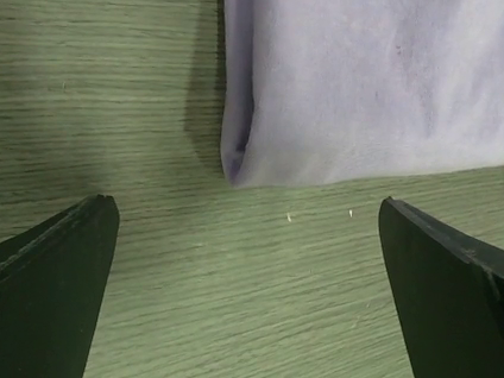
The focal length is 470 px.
How far forward until the jaws are level with the lavender cloth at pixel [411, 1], in millimeters?
=> 85
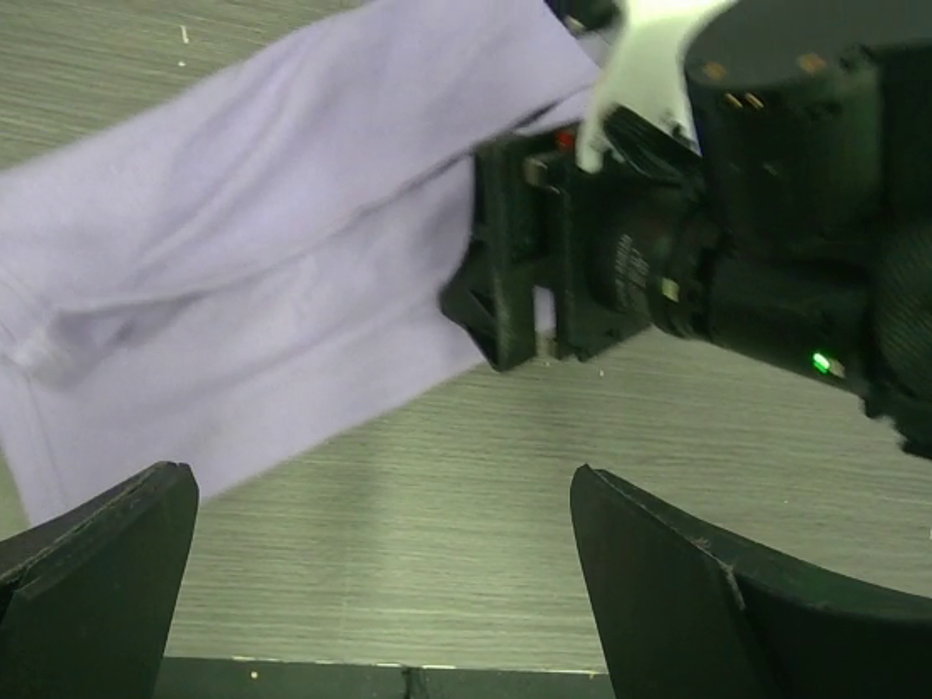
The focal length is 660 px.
How far forward until the jaws are level with the lavender cloth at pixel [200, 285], in millimeters?
=> 191
